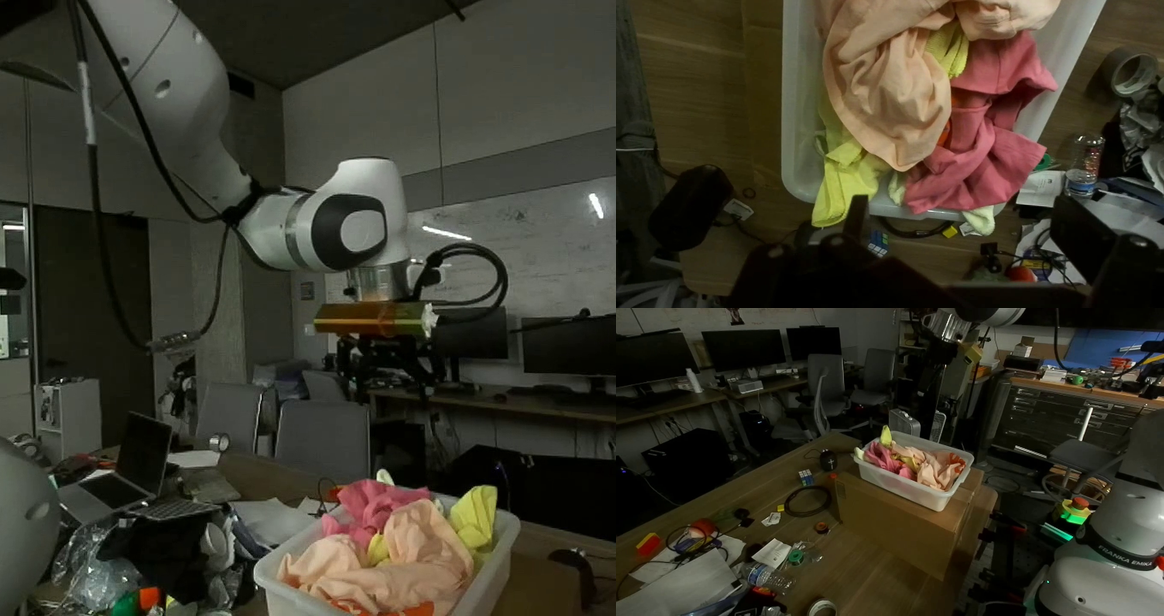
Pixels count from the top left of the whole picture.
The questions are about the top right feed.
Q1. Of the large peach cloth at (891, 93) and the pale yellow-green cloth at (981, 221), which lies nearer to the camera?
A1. the large peach cloth

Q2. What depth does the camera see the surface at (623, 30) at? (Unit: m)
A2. around 1.337 m

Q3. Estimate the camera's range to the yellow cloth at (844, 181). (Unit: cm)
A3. around 39.5 cm

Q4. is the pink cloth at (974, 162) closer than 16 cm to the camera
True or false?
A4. false

